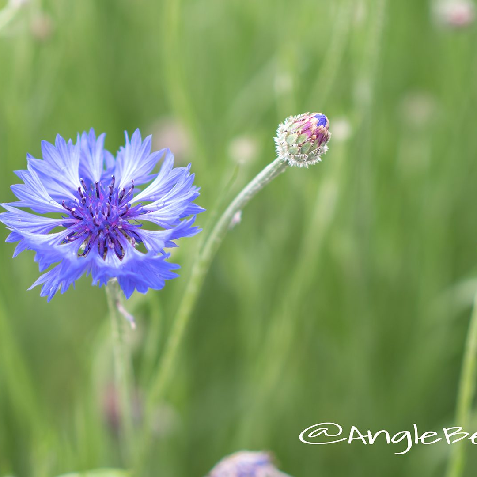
How far should the jaws open to grab the flower center floret seen at column 104, row 219?
0.6 inches
how far away is the flower center floret seen at column 104, row 219 from the camera in this shot
1: 5.4 inches
2: 8.5 inches
3: 13.4 inches
4: 21.1 inches
2
distance from camera to the blue cornflower seen at column 102, row 213?
1: 8.6 inches
2: 17.2 inches
1
